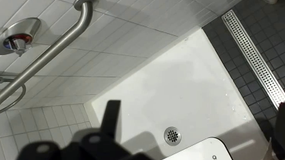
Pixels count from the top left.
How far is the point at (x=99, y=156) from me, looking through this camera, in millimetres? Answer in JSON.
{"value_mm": 103}
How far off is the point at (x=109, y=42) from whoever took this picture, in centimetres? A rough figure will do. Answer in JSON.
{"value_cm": 135}
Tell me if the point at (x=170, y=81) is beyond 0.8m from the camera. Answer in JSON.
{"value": true}
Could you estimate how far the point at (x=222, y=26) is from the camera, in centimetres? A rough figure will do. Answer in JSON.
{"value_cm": 168}
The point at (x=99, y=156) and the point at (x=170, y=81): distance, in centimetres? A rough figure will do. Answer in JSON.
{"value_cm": 176}
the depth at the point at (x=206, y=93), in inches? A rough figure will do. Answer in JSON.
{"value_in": 68}
